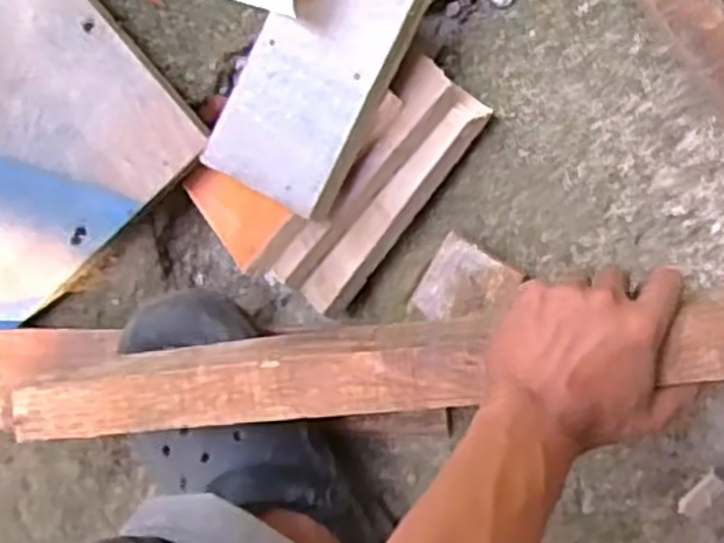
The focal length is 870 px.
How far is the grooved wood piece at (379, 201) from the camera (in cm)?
62.0
